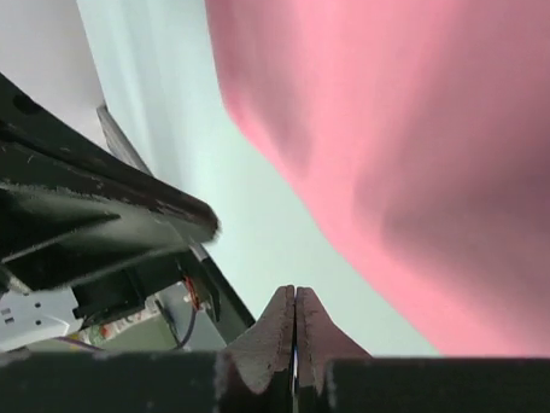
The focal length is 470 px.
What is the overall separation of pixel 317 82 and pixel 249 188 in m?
0.152

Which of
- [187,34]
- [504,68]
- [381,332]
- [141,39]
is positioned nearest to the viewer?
[504,68]

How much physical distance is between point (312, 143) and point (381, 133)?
4.7cm

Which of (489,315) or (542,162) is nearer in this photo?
(542,162)

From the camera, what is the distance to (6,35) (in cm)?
65.4

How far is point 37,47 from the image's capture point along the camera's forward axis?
0.684 metres

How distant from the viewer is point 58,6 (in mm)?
665

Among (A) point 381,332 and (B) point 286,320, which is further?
(A) point 381,332

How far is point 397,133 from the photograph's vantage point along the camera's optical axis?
14.3 centimetres

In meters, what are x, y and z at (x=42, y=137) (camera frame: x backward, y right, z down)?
(-0.170, -0.082, -0.024)

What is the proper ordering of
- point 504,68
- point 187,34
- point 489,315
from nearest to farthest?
point 504,68 → point 489,315 → point 187,34

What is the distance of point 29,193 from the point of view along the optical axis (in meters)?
0.169

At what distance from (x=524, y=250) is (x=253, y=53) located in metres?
0.141

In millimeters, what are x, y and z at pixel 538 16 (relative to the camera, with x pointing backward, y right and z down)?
(-91, 52, -38)

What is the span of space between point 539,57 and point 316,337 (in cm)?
7.5

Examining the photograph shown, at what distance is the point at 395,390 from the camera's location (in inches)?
1.39

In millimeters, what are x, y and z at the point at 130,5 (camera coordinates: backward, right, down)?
(-424, -127, -177)

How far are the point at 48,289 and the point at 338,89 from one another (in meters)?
0.144

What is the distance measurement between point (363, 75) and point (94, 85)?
27.91 inches

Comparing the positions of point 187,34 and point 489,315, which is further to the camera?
point 187,34

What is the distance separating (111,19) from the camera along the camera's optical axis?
52.0cm

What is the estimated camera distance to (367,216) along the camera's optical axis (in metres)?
0.178

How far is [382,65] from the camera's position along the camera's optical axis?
137 mm
